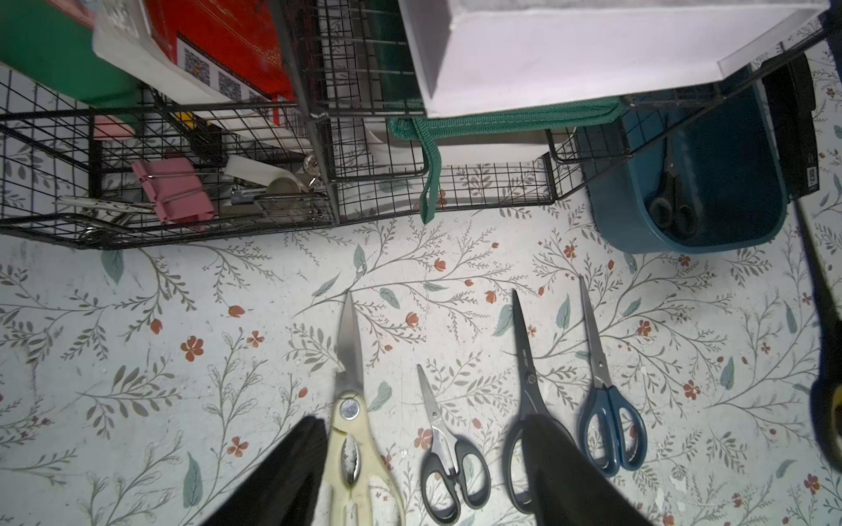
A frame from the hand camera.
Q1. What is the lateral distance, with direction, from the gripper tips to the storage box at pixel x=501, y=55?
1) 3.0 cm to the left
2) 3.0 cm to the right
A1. 2)

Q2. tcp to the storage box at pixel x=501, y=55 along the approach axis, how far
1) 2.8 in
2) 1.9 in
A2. 1)

